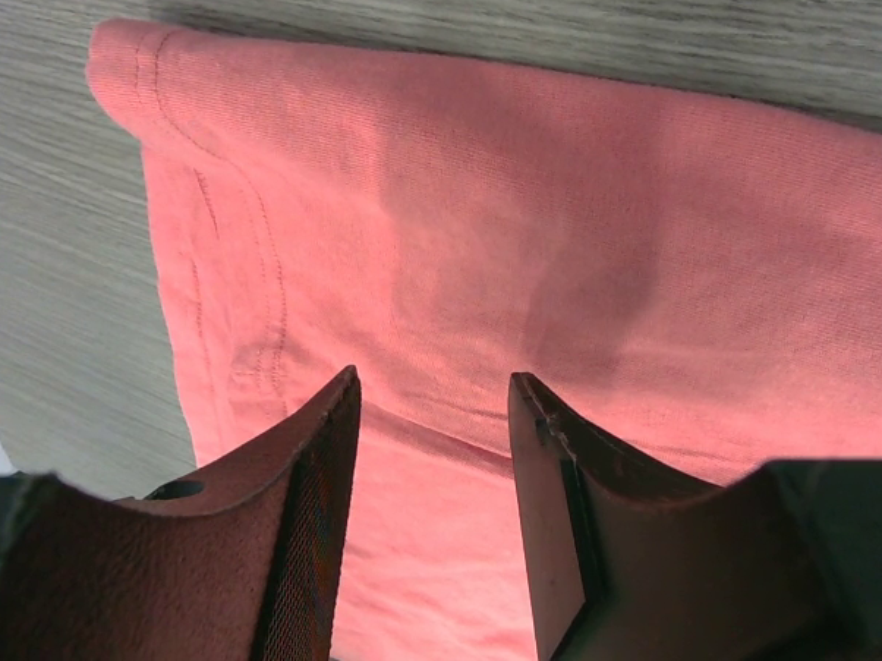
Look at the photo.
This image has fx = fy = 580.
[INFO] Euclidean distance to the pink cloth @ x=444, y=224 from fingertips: 4.1 cm
